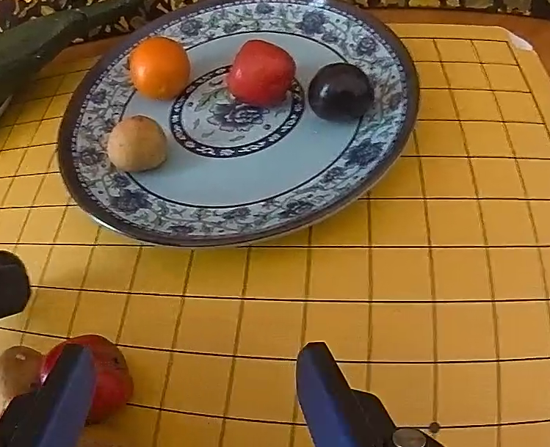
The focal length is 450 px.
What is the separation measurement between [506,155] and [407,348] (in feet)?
0.33

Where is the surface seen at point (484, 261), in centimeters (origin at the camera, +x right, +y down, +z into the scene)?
(8.1, 1.4, 16.1)

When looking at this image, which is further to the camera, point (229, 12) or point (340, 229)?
point (229, 12)

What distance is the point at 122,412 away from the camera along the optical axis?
0.15 m

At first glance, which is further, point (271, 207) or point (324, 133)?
point (324, 133)

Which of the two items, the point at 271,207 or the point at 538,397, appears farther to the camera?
the point at 271,207

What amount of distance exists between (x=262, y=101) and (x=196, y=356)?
115mm

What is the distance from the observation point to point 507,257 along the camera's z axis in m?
0.16

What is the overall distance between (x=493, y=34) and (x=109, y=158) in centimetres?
22.8

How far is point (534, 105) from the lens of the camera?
199 millimetres

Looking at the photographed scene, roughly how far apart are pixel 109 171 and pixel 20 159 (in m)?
0.08

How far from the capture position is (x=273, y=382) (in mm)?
148

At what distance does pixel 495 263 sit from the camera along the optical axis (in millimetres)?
160

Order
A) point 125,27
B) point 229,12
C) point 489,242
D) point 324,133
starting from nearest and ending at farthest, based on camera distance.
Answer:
point 489,242, point 324,133, point 229,12, point 125,27

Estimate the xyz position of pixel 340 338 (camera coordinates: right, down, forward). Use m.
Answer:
(0.024, 0.040, 0.154)

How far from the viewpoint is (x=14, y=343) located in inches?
6.60

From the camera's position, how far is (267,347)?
0.510 ft

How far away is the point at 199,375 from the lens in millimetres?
153

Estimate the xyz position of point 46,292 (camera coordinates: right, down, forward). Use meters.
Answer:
(-0.100, 0.031, 0.180)

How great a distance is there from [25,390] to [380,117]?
182 millimetres

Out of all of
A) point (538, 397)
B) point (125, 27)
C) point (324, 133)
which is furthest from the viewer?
point (125, 27)

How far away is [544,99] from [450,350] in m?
0.14

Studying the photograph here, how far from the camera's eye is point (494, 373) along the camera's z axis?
0.453ft
